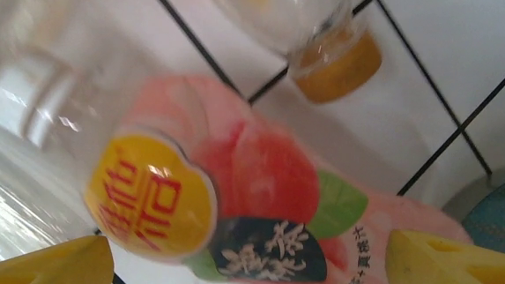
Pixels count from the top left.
Where does the pink peach bottle at (257,189) sit laterally compared with the fingertips? (in centimeters)
Right by 0.4cm.
Along the gripper's pointing direction, how far is the fingertip plane from the pink peach bottle at (257,189)? (in centimeters)
Roughly 2.0cm.
